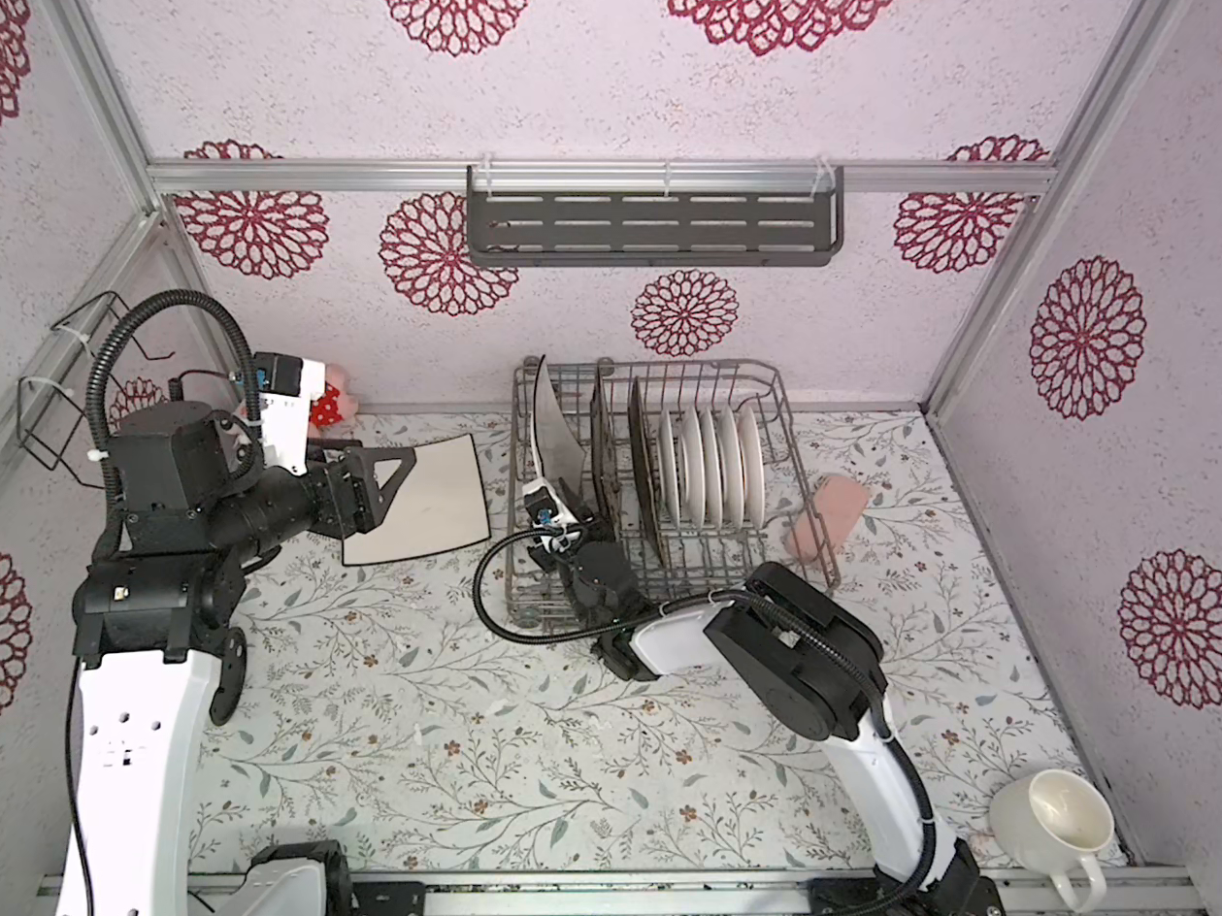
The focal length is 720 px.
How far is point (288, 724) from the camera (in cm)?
89.0
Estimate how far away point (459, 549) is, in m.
1.04
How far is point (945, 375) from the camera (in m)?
1.21
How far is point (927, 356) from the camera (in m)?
1.21
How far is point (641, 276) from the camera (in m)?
1.10
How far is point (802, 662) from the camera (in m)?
0.58
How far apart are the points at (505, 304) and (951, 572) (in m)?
0.77
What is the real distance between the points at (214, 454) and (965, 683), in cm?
91.9
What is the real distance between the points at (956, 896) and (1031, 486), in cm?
62.7
